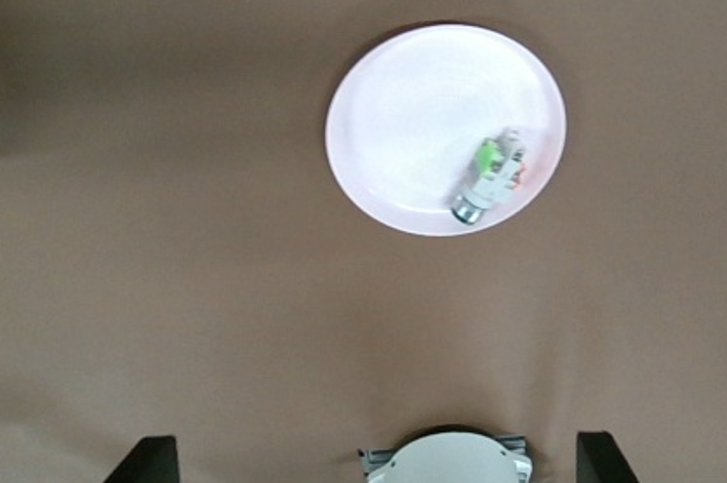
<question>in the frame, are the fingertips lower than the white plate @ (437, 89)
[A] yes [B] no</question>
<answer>A</answer>
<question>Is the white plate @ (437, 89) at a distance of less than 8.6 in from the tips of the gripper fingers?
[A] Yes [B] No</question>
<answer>B</answer>
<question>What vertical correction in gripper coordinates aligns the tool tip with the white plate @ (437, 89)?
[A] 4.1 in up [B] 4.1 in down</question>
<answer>A</answer>
